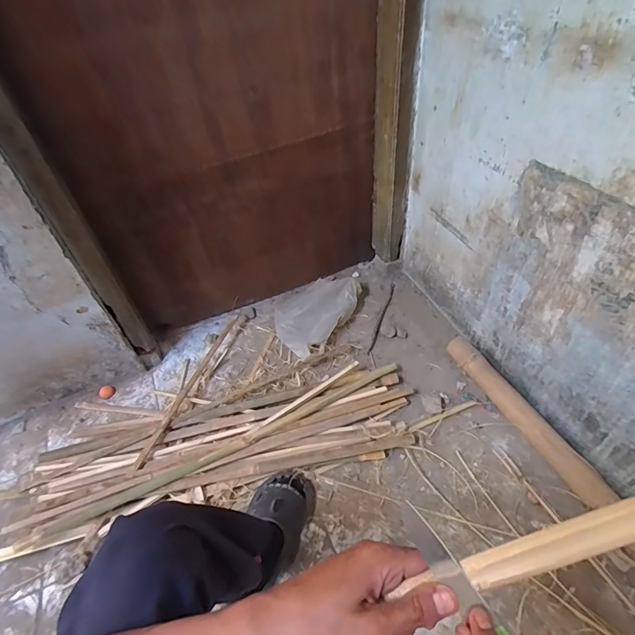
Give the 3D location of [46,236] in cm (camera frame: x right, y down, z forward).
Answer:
(-60.7, -18.1, 91.3)

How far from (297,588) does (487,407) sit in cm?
91.1

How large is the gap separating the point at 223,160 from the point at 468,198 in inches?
25.38

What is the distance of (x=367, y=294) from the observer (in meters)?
1.435

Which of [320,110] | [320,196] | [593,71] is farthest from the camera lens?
[320,196]

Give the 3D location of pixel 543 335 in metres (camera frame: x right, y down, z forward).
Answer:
(0.520, 0.041, 0.938)

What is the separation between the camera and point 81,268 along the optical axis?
987mm

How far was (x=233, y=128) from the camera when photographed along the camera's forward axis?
1052 millimetres

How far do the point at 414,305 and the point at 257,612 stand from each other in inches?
46.12

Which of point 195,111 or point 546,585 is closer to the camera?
point 546,585

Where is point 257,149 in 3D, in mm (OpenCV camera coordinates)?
(-163, -459, 1116)

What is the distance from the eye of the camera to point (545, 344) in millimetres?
947

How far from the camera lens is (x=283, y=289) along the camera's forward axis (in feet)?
4.823

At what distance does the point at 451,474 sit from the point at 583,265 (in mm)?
549

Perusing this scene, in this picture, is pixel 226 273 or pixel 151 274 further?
pixel 226 273

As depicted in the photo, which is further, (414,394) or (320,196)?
(320,196)

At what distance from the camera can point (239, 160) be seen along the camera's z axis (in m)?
1.115

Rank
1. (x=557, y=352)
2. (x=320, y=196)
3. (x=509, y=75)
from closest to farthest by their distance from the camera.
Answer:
(x=509, y=75)
(x=557, y=352)
(x=320, y=196)

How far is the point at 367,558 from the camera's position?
0.307 metres

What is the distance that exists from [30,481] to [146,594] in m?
0.986

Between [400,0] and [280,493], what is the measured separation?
1.137 m

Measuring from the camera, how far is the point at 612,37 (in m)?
0.602

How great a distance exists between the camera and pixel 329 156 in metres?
1.217
